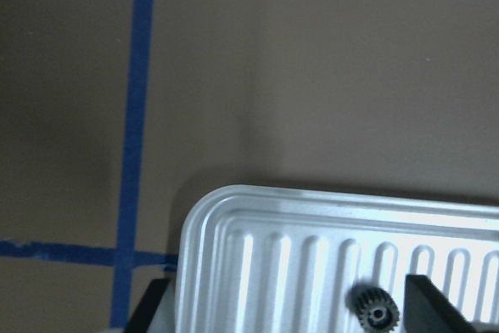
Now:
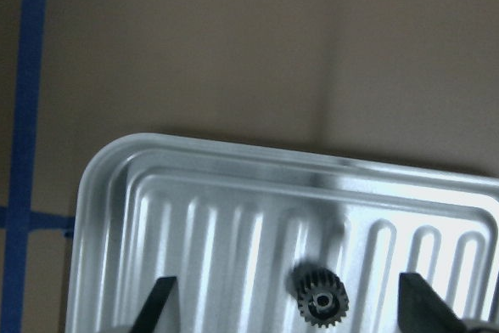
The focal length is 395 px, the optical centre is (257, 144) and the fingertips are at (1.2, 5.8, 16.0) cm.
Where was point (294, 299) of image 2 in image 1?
[353, 313]
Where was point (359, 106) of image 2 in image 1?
[400, 153]
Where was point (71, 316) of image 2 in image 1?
out of view
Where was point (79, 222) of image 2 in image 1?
[180, 259]
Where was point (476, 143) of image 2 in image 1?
[494, 179]
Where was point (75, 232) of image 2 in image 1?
[178, 266]
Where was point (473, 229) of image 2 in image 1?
[496, 249]
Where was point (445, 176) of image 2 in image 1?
[469, 207]
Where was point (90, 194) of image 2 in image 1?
[188, 235]
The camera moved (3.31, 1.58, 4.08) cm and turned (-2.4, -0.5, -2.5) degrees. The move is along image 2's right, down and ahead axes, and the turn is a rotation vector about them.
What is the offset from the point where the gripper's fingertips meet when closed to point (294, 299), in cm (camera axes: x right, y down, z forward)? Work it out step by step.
Same point in image 1: (353, 313)
Lens distortion: small
Corrected for the turn = (353, 313) rotated by (2.4, 0.5, 2.5) degrees = (348, 298)
Disparity in x = 348 − 294 = 54 px
Pixels from centre = 348 − 257 = 91 px
Depth = (focal length × move right − pixels from centre × move ahead) / disparity = (395 × 3.31 − 91 × 4.08) / 54 = (1307.45 − 371.28) / 54 = 936.17 / 54 = 17.3 cm
Right of the camera = (x − centre x) × depth / focal length = (294 − 257) × 17.3 / 395 = 1.6 cm
Down from the camera = (y − centre y) × depth / focal length = (299 − 144) × 17.3 / 395 = 6.8 cm
Offset = (right, down, depth) − fingertips = (1.6, 6.8, 17.3) − (1.2, 5.8, 16.0) = (0.4, 1.0, 1.3) cm
If I closed now, would that point be between the fingertips? maybe
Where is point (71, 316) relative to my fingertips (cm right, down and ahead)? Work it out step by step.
Same point in image 1: out of view, so can't triangulate
Estimated depth ≈ 16.3 cm
Right of the camera = (x − centre x) × depth / focal length = (71 − 257) × 16.3 / 395 = -7.7 cm
Down from the camera = (y − centre y) × depth / focal length = (316 − 144) × 16.3 / 395 = 7.1 cm
Offset = (right, down, depth) − fingertips = (-7.7, 7.1, 16.3) − (1.2, 5.8, 16.0) = (-8.9, 1.3, 0.3) cm
If I closed now, would that point be between the fingertips? no
